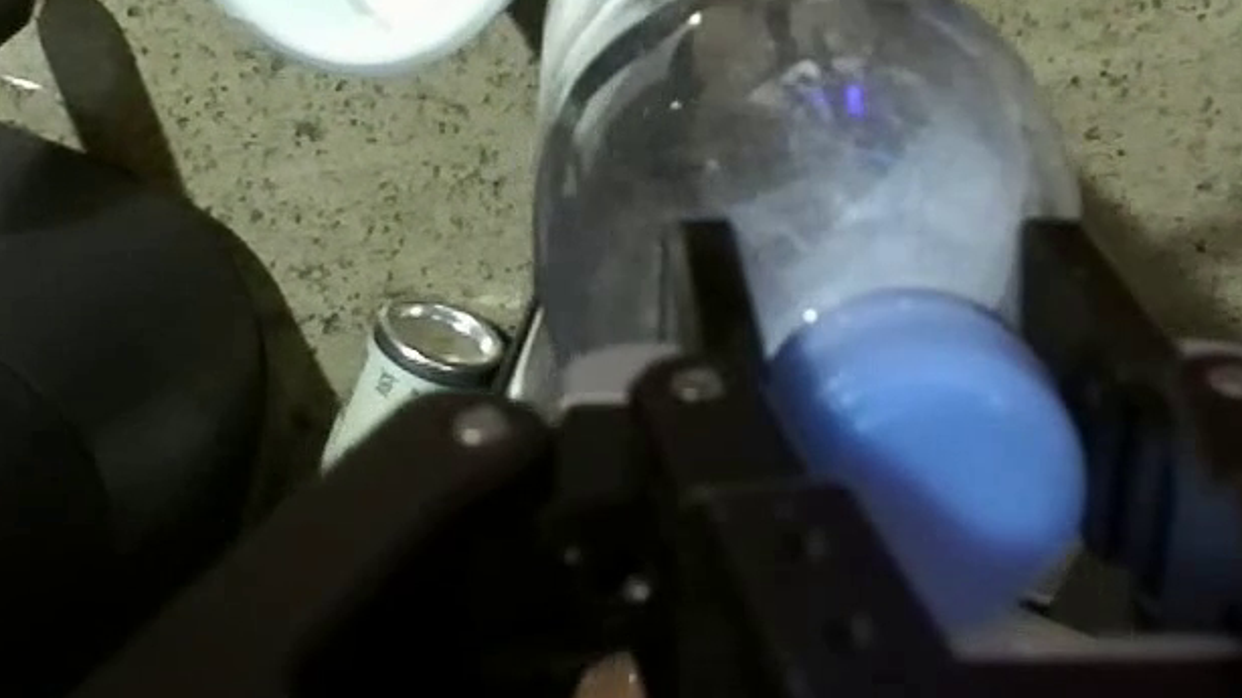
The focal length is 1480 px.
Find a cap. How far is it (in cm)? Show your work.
Position in the image: (923, 411)
Endpoints: (838, 308), (1049, 567)
Span in the image = sqrt((1049 - 838)^2 + (567 - 308)^2) = 334 px
True span ≈ 3.2 cm
Depth = focal length * true span / span in the image = 1480 * 3.2 / 334 = 14.2 cm
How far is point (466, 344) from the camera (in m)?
0.576
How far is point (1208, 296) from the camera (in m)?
0.574
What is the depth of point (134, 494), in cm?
48.3
